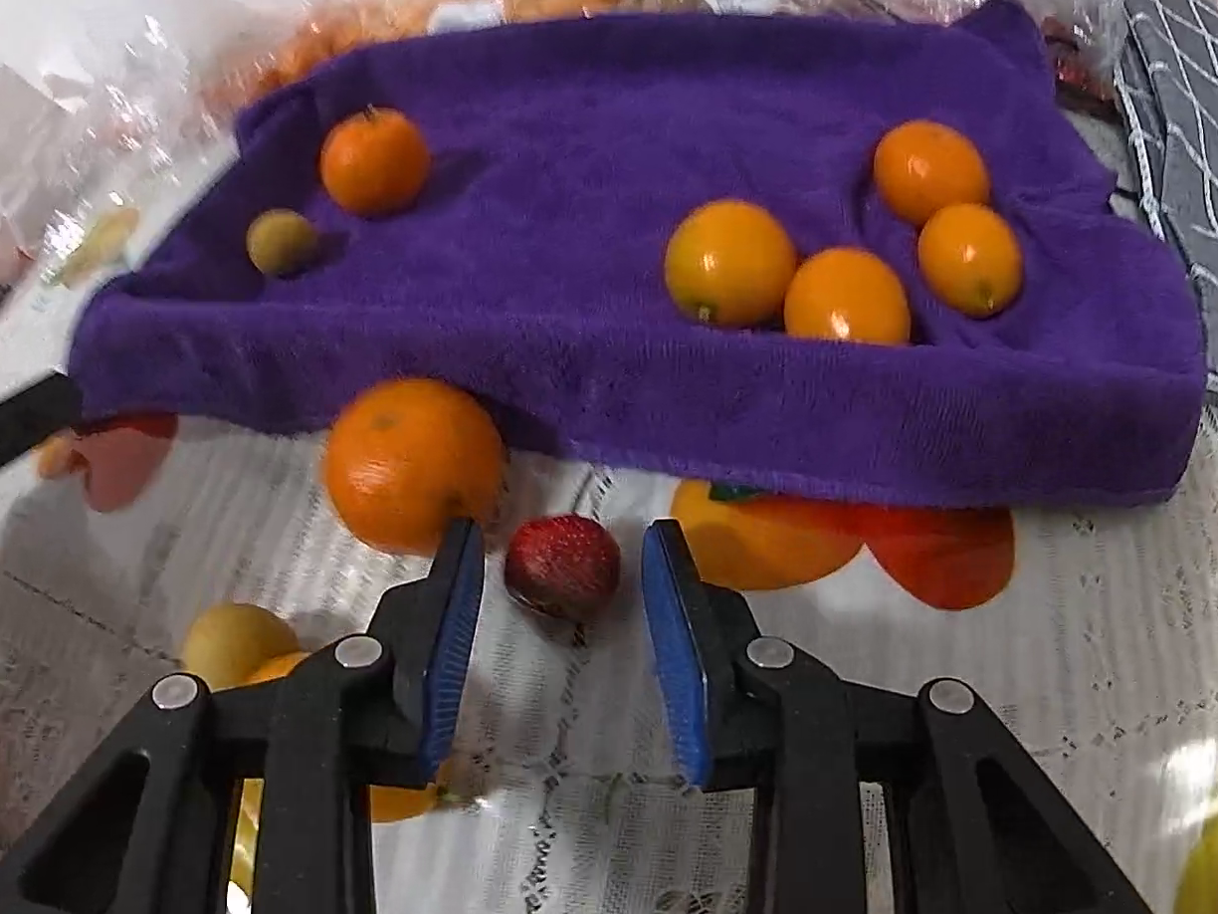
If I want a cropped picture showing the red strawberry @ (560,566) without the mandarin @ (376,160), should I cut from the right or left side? Left.
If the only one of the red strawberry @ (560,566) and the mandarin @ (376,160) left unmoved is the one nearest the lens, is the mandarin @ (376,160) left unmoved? No.
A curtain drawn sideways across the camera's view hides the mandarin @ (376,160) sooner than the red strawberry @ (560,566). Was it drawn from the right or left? Left.
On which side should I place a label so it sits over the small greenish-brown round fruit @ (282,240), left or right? Left.
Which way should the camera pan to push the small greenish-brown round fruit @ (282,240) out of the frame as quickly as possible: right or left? Right.
